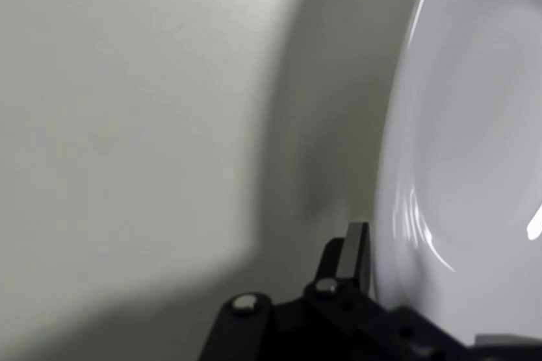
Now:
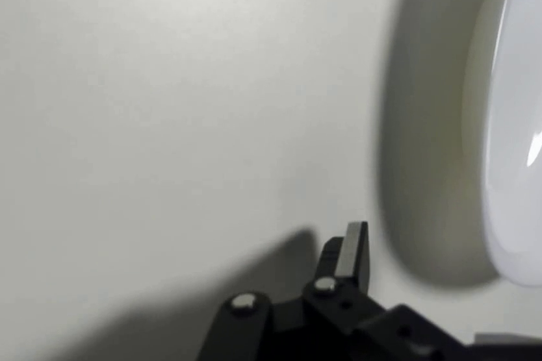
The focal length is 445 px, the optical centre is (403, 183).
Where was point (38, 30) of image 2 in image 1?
[488, 171]
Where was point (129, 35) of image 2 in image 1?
[508, 164]
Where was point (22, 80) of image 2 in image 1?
[482, 192]
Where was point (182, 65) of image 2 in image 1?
[520, 171]
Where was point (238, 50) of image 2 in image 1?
[537, 158]
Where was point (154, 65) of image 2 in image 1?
[513, 174]
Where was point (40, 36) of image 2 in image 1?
[488, 173]
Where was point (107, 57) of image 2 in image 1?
[502, 175]
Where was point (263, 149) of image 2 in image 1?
[540, 202]
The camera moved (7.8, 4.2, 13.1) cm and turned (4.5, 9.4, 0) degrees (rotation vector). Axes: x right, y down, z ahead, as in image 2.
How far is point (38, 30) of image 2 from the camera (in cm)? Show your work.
Match in image 1: (488, 171)
Lens distortion: small
Without the rotation = (488, 171) rotated by (-4.5, -9.4, 0) degrees = (414, 206)
Parallax in x = 414 - 38 = 376 px
Pixels from centre = 414 - 403 = 11 px
Depth = (focal length × move right - pixels from centre × move ahead) / parallax = (445 × 7.8 - 11 × 13.1) / 376 = (3471 - 144.1) / 376 = 3326.9 / 376 = 8.8 cm
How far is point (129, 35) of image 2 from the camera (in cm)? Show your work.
Match in image 1: (508, 164)
Lens distortion: small
Without the rotation = (508, 164) rotated by (-4.5, -9.4, 0) degrees = (433, 199)
Parallax in x = 433 - 129 = 304 px
Pixels from centre = 433 - 403 = 30 px
Depth = (focal length × move right - pixels from centre × move ahead) / parallax = (445 × 7.8 - 30 × 13.1) / 304 = (3471 - 393) / 304 = 3078 / 304 = 10.1 cm
